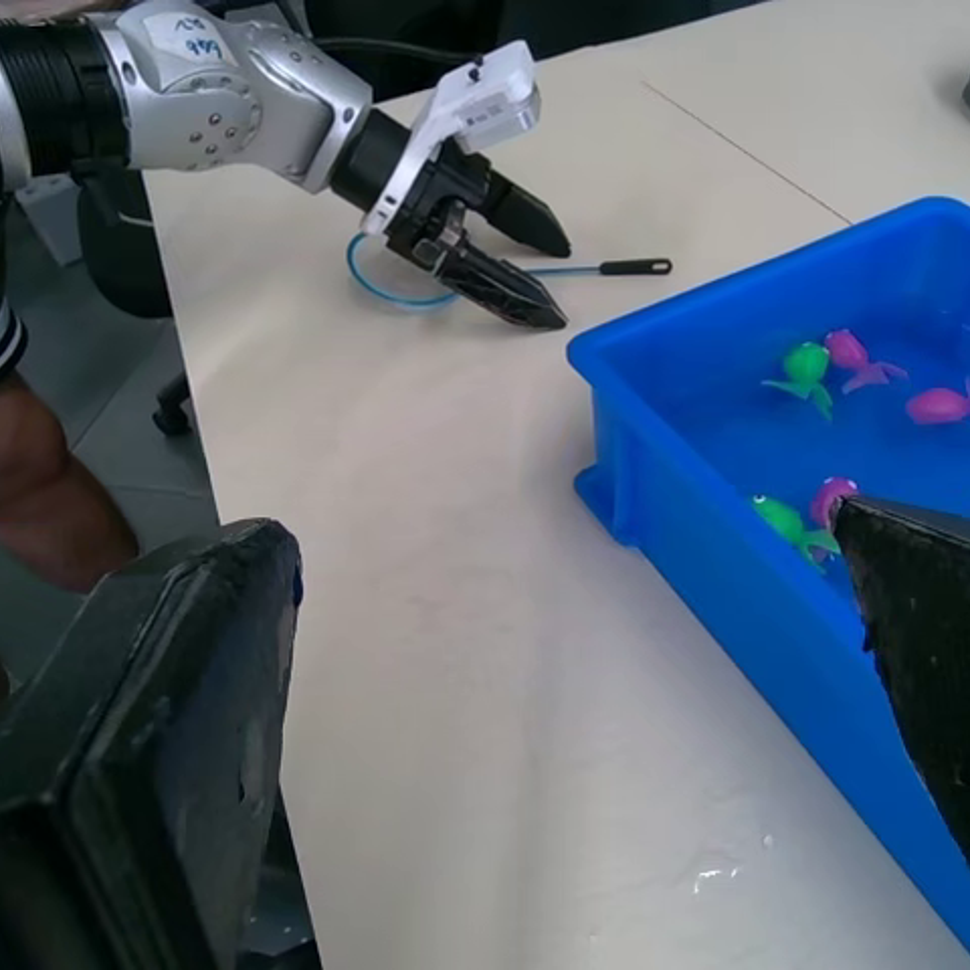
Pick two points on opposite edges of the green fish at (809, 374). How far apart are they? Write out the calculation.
Physical size ≈ 2.4 cm
Opposite edges: (798, 396), (824, 348)
Apparent size = √((824 - 798)² + (396 - 348)²) = 55 px
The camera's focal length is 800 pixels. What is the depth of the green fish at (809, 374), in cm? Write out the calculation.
Distance = focal length × physical size / apparent size = 800 × 2.4 / 55 = 34.9 cm
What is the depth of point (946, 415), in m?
0.324
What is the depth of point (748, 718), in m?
0.272
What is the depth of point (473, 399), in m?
0.390
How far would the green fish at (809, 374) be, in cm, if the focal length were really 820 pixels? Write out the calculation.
Distance = focal length × physical size / apparent size = 820 × 2.4 / 55 = 35.8 cm
